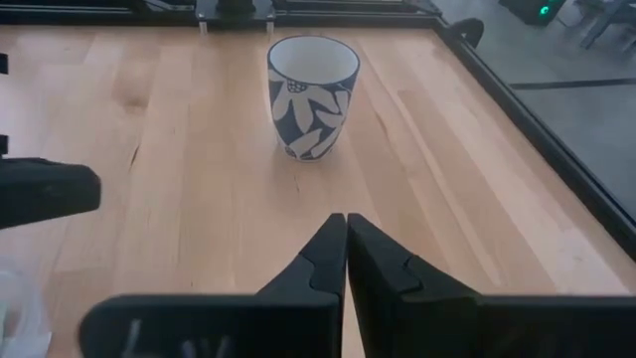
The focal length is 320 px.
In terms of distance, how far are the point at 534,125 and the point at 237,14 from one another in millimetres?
468

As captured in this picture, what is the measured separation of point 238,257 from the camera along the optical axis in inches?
10.93

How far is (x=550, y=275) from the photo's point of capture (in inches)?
11.70

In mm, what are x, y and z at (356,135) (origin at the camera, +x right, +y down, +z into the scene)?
(48, -53, 394)

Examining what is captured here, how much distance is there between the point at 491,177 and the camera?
0.372m

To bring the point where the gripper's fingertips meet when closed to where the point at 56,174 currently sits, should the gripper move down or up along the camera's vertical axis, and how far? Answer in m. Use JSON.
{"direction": "up", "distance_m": 0.020}

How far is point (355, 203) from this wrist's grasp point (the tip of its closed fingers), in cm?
22.0

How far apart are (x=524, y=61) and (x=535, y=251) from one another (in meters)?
2.877

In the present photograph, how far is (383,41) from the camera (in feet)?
1.845

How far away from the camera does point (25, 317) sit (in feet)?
0.606

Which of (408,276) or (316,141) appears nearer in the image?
(408,276)

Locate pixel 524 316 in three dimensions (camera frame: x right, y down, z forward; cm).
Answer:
(2.2, 1.5, 3.4)

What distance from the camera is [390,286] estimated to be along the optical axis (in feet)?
0.222

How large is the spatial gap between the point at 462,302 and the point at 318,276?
0.097ft

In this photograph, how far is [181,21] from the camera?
520mm

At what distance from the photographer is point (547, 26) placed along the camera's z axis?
3.067m

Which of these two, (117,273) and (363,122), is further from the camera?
(363,122)

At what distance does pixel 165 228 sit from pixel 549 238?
1.231ft

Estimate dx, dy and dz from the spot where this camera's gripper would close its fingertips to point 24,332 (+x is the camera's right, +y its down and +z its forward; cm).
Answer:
(-17.5, 6.8, 7.0)

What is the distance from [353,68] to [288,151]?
11.2 cm

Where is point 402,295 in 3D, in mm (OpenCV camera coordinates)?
(16, 22, 60)

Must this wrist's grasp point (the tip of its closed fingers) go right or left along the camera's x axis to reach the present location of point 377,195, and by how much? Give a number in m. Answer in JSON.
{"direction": "right", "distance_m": 0.052}

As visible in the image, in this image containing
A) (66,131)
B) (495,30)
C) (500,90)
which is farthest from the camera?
(495,30)

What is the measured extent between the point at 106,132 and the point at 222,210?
0.565 ft

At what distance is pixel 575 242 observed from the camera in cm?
32.6

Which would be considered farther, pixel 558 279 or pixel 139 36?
pixel 139 36

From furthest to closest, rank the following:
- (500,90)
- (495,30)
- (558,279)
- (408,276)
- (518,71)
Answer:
(495,30) → (518,71) → (500,90) → (558,279) → (408,276)
